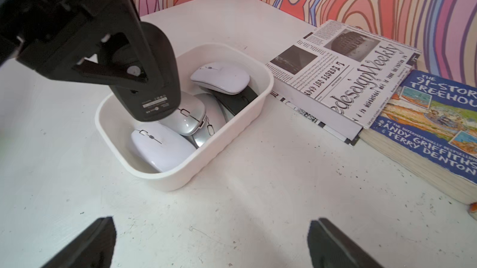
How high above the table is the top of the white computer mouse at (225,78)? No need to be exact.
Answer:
4 cm
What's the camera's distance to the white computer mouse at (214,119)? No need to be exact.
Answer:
31 cm
